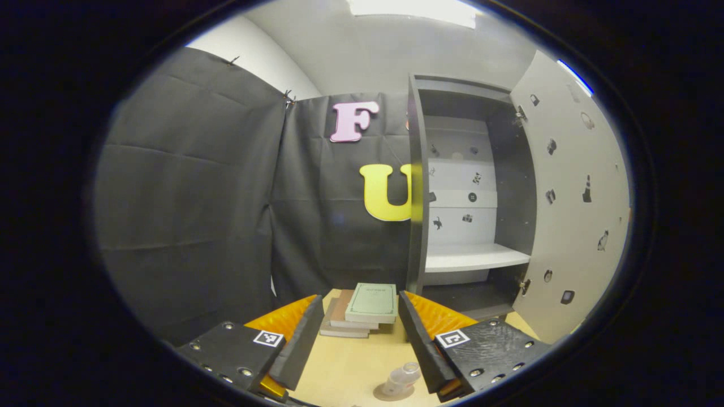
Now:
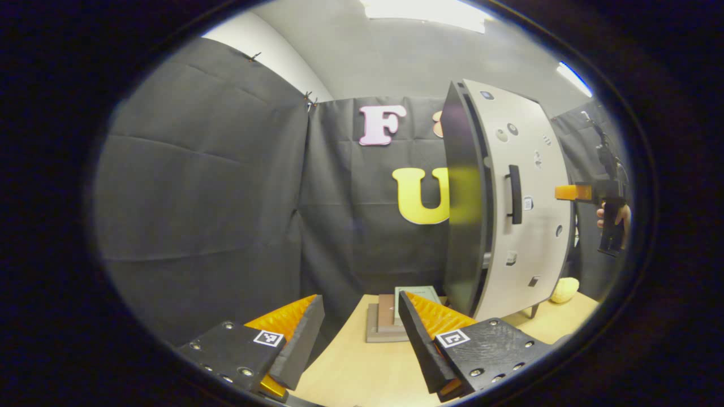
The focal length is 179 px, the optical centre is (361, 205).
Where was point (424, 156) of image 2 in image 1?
[394, 152]
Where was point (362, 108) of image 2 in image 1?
[335, 106]
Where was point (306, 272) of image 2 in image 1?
[277, 265]
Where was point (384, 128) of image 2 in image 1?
[356, 124]
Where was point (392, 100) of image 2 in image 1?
[367, 96]
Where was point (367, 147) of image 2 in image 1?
[337, 144]
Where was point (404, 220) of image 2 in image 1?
[369, 216]
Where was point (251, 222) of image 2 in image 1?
[221, 217]
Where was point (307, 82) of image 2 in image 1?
[289, 80]
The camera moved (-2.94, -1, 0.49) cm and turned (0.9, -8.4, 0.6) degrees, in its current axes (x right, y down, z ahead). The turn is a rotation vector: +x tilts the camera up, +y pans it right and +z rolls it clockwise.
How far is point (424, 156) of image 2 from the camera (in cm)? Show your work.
Same point in image 1: (394, 152)
Lens distortion: too large to triangulate
Estimated depth ≈ 92.1 cm
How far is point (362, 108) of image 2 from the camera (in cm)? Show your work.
Same point in image 1: (335, 106)
Lens distortion: too large to triangulate
Estimated depth ≈ 104.2 cm
